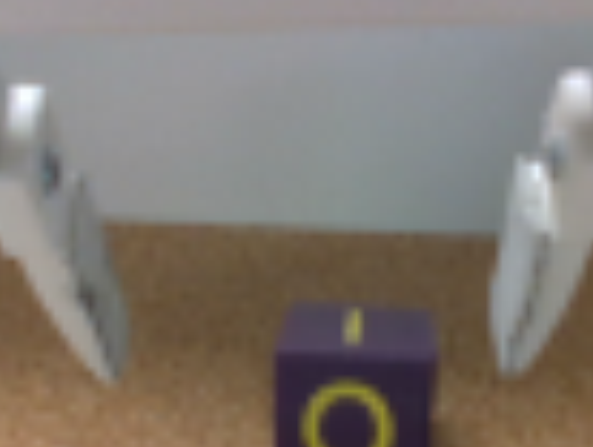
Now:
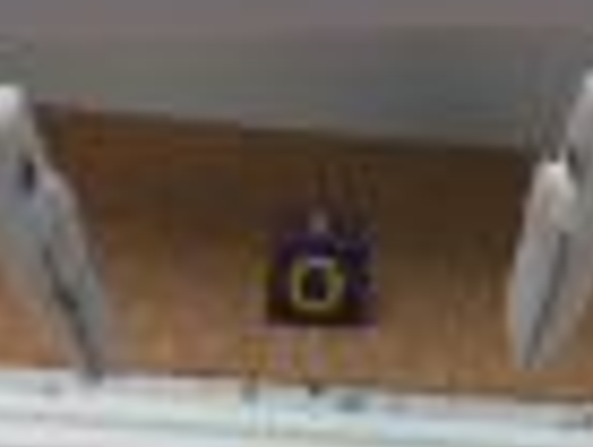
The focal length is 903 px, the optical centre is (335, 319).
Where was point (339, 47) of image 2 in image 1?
[413, 120]
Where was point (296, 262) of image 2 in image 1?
[317, 391]
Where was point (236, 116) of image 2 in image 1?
[287, 212]
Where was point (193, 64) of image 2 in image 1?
[233, 152]
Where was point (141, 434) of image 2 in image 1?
out of view
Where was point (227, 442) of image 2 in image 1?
out of view
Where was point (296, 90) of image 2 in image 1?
[361, 176]
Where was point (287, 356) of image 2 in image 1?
out of view
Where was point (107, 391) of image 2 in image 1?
out of view
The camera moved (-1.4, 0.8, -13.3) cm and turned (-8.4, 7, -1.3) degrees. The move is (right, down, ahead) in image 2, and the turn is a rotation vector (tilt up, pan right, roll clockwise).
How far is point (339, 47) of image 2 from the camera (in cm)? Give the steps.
Match in image 1: (413, 120)
Lens distortion: small
Without the rotation = (413, 120) rotated by (8.4, -7, 1.3) degrees = (310, -23)
Disparity in y = -23 − 47 = -70 px
Pixels from centre = -23 − 319 = -342 px
Depth = (focal length × move down − pixels from centre × move ahead) ÷ disparity = (903 × 0.8 − (-342) × (-13.3)) ÷ (-70) = (722.4 − 4548.6) ÷ (-70) = -3826.2 ÷ (-70) = 54.7 cm
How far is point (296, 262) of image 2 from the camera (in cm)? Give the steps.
Match in image 1: (317, 391)
Lens distortion: small
Without the rotation = (317, 391) rotated by (8.4, -7, 1.3) degrees = (206, 257)
Disparity in x = 206 − 296 = -90 px
Pixels from centre = 206 − 335 = -129 px
Depth = (focal length × move right − pixels from centre × move ahead) ÷ disparity = (903 × (-1.4) − (-129) × (-13.3)) ÷ (-90) = (-1264.2 − 1715.7) ÷ (-90) = -2979.9 ÷ (-90) = 33.1 cm
